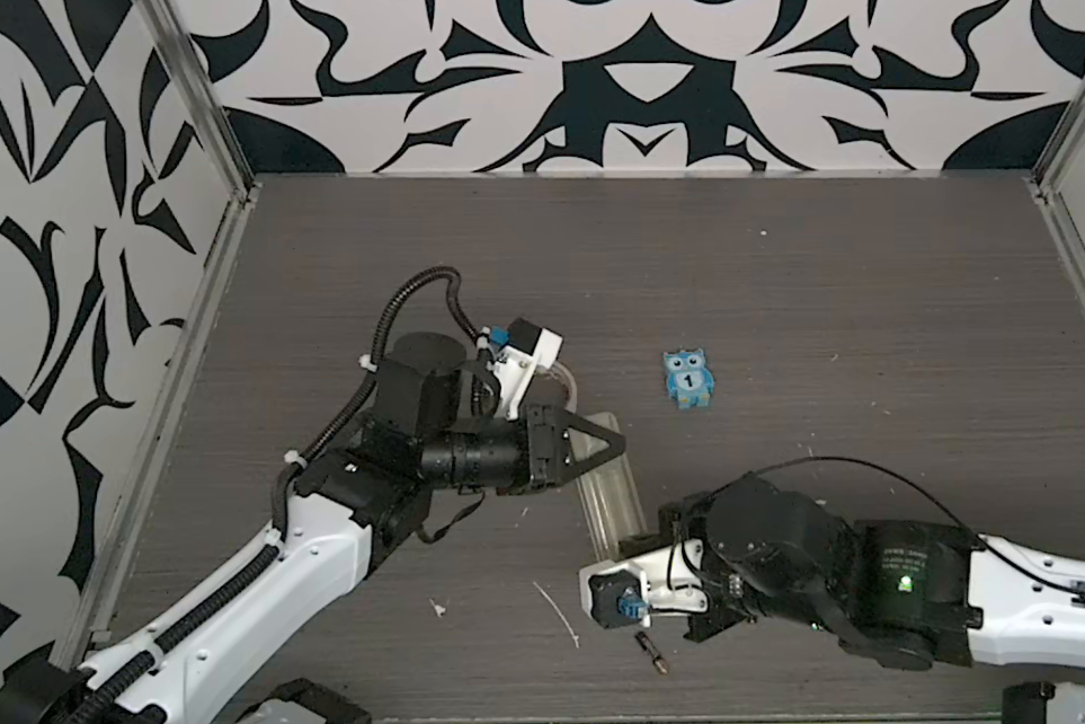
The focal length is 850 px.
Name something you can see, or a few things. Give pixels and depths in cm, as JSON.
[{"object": "blue owl toy block", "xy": [688, 374], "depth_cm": 100.4}]
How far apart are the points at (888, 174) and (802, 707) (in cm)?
75.9
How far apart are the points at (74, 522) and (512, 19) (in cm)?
75.5
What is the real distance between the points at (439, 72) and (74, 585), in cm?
72.3
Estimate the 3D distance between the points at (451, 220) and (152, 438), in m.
0.467
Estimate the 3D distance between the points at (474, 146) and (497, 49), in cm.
16.1
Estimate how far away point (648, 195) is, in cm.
124.6
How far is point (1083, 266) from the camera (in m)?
1.199
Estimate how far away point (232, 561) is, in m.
0.519
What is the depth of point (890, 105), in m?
1.201
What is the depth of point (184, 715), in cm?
44.2
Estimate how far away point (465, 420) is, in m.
0.684
